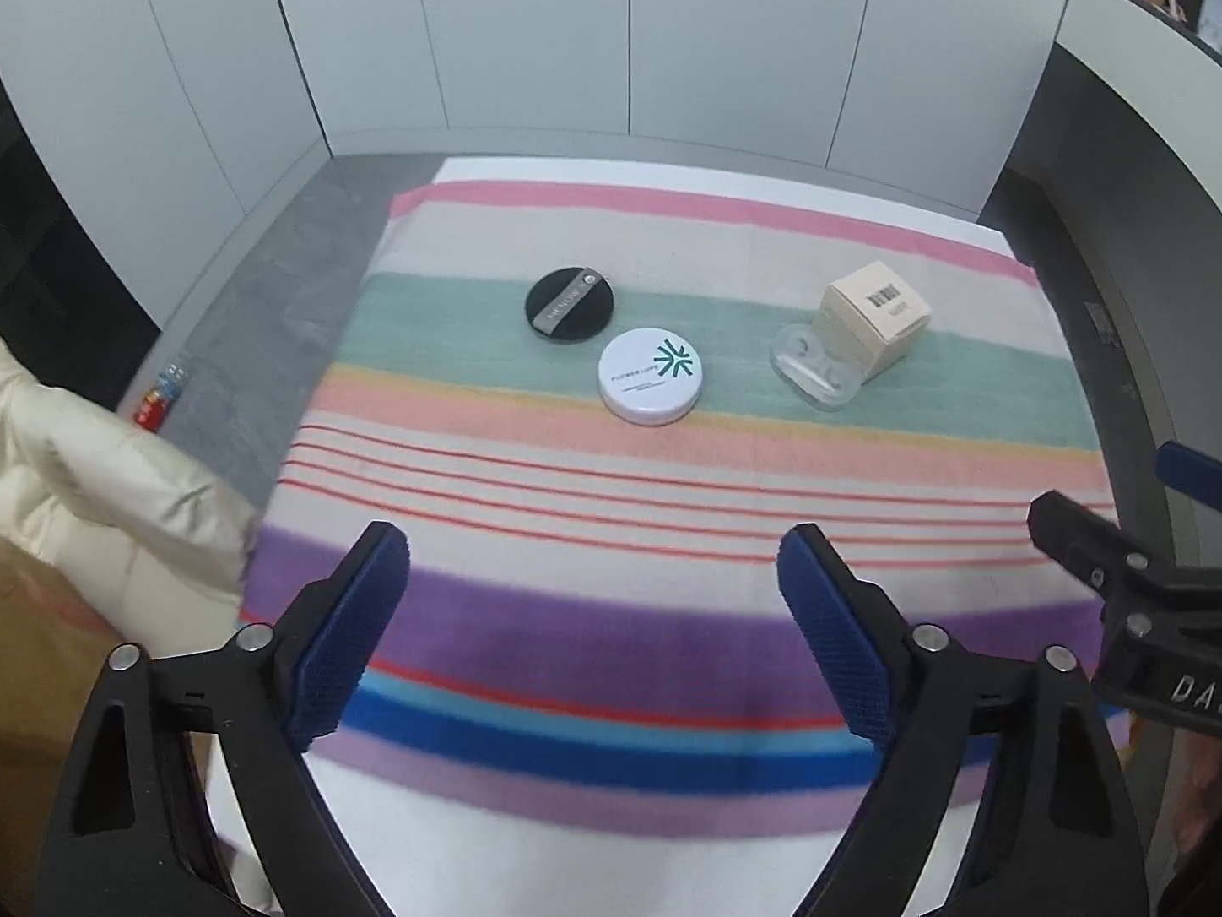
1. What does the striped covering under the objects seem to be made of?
It seems to be made of fabric.
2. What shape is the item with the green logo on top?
It is round, like a short disc.
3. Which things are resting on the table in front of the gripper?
There is a black round pad with a grey strap, a white tin, a clear case and a small cream box on a striped cloth.
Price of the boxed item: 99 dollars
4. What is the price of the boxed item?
99 dollars
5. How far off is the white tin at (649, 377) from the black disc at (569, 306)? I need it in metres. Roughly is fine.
0.07
